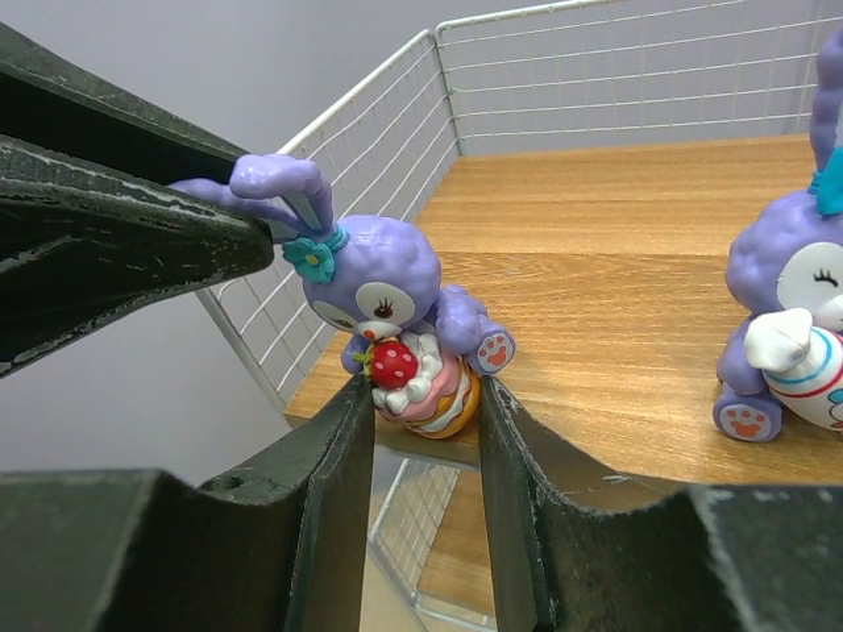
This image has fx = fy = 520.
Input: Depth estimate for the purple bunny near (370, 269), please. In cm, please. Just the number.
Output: 12.0
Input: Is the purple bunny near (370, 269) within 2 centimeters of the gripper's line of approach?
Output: no
